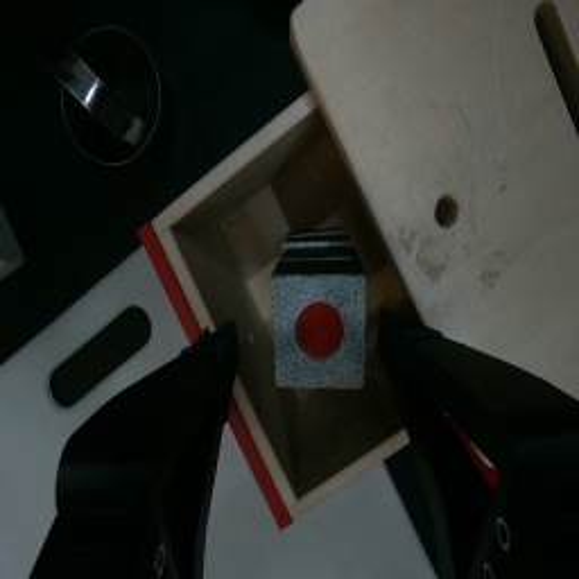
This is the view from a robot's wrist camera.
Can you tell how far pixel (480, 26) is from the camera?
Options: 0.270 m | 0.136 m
0.136 m
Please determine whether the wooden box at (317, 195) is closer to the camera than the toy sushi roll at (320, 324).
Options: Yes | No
No
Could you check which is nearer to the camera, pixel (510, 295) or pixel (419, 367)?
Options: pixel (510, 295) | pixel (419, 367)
pixel (419, 367)
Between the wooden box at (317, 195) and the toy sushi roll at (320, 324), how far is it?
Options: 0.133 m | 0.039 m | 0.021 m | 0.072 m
0.133 m
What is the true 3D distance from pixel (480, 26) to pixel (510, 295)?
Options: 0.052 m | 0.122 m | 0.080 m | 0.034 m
0.080 m
